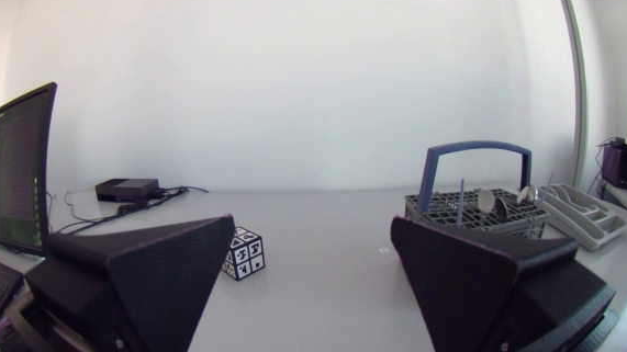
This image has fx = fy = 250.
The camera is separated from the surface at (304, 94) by 75.3 cm.
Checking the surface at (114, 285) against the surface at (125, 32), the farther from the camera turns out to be the surface at (125, 32).
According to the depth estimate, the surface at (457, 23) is 68.5 cm from the camera.
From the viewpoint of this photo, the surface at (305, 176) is 81.6 cm away.
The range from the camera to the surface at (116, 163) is 79.1 cm.
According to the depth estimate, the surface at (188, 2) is 65.5 cm from the camera.
